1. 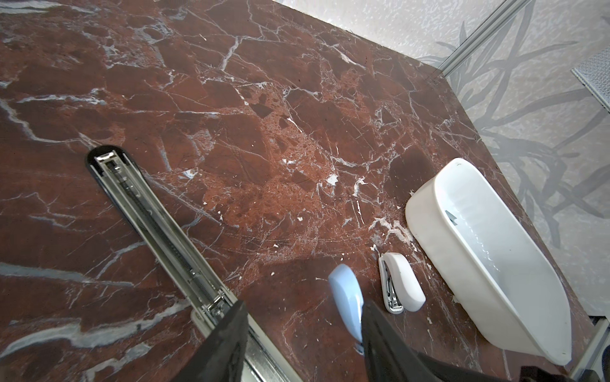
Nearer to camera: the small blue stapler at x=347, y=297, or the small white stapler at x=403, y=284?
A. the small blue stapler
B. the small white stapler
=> A.
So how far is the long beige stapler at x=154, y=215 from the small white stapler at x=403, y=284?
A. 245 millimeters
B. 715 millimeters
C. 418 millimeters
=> A.
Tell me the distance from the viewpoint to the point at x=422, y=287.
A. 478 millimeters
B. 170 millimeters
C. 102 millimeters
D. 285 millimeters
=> D.
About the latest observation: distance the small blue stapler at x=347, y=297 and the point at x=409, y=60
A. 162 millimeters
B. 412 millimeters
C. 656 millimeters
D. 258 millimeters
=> C.
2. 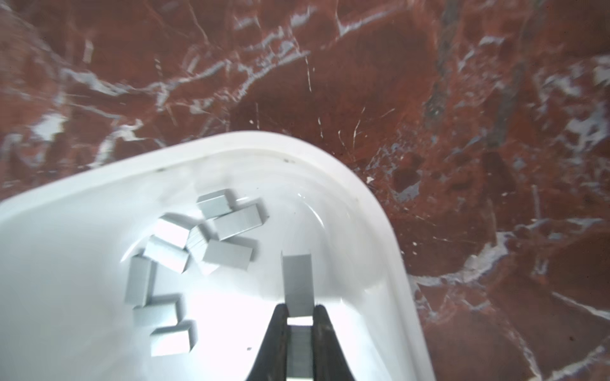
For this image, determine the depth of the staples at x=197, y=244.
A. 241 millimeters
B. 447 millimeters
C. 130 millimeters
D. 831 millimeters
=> C.
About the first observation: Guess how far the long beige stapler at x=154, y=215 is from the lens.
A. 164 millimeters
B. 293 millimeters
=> A.
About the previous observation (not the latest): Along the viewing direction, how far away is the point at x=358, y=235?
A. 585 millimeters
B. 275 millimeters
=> B.
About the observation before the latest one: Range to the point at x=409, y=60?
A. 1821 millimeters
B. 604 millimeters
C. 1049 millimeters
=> B.
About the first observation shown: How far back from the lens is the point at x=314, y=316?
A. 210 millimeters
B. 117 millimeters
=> A.
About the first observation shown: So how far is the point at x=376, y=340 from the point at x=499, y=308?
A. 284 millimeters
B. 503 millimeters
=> A.
